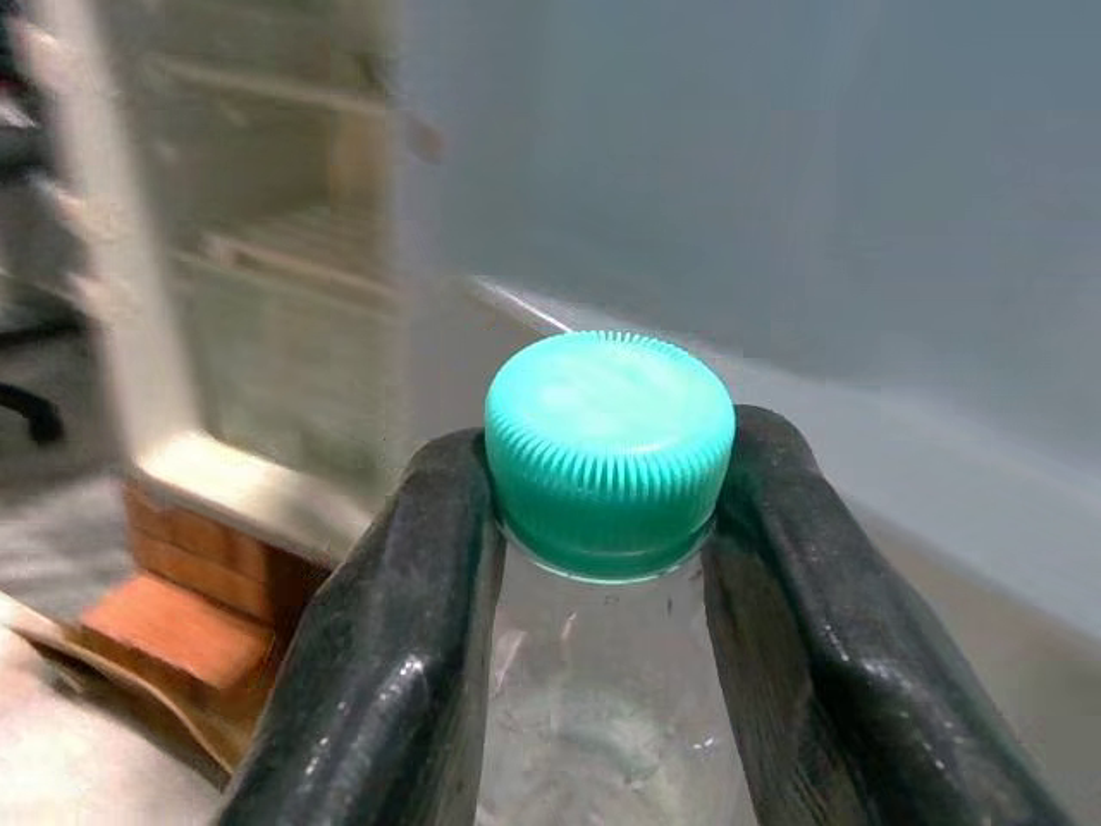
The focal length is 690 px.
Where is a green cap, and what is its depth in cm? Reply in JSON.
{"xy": [609, 425], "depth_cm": 7.6}
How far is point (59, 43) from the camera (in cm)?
53.6
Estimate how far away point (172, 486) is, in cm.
72.7
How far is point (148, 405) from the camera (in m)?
0.714
